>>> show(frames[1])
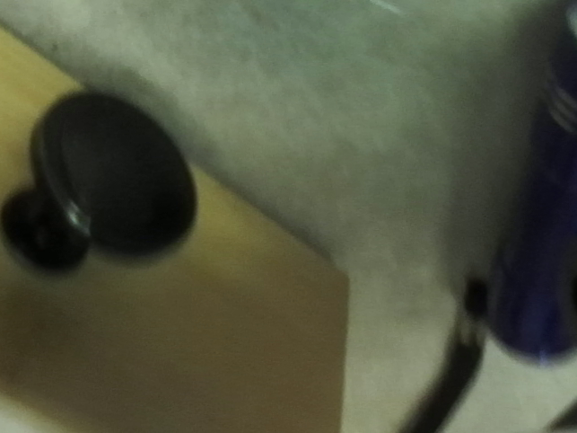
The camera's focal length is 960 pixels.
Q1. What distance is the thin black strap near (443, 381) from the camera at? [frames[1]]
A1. 10.9 centimeters.

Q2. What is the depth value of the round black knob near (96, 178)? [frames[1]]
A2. 14.7 centimeters.

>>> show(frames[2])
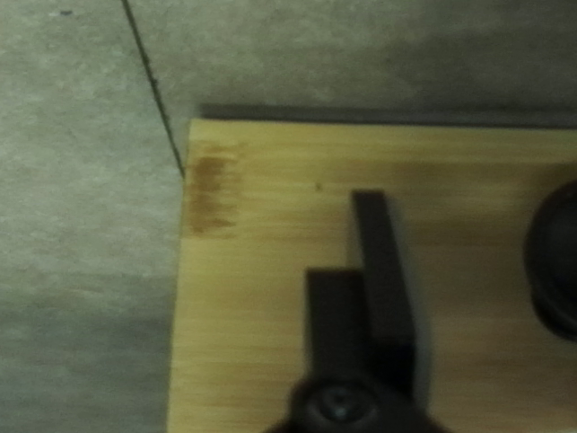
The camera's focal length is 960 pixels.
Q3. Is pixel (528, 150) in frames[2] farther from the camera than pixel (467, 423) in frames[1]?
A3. Yes.

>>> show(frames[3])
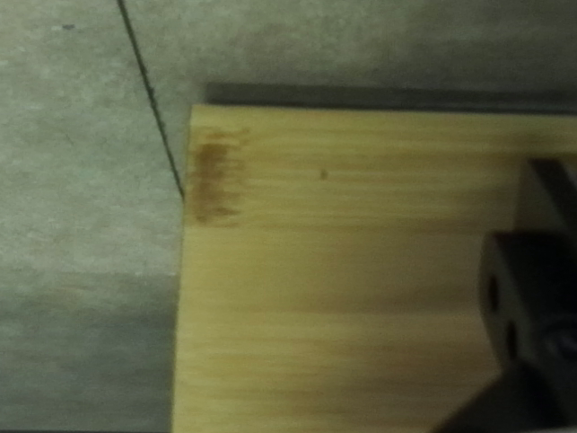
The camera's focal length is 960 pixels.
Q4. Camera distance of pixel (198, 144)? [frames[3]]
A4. 19.6 centimeters.

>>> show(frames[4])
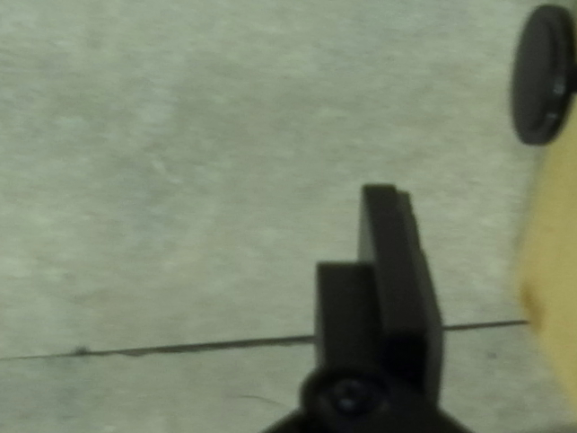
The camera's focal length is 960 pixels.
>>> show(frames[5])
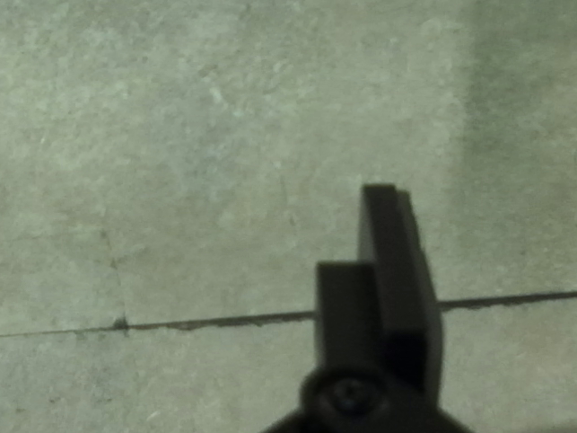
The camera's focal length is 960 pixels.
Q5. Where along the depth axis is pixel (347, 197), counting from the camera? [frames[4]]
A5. 26.2 centimeters.

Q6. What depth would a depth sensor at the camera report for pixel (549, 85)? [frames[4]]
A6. 19.5 centimeters.

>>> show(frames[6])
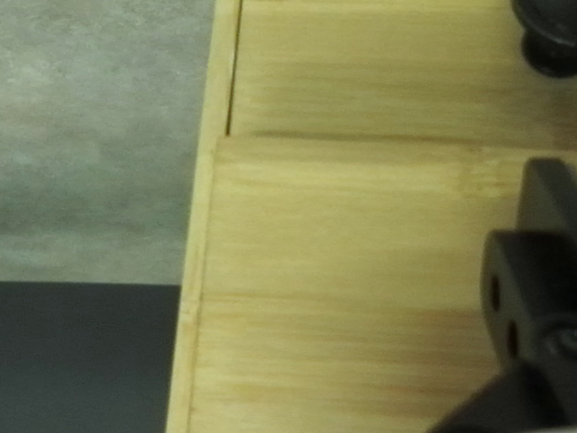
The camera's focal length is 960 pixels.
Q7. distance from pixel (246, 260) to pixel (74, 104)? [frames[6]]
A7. 20.0 centimeters.

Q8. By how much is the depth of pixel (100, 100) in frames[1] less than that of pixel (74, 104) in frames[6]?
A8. 21.7 centimeters.

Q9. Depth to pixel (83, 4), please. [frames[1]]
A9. 18.2 centimeters.

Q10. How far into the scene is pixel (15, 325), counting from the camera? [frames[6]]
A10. 61.4 centimeters.

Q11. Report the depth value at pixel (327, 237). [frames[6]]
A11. 19.7 centimeters.

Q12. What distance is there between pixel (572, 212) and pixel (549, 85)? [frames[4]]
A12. 5.5 centimeters.

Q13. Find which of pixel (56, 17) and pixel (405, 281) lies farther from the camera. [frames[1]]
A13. Pixel (56, 17).

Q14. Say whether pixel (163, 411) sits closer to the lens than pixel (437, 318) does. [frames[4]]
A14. No.

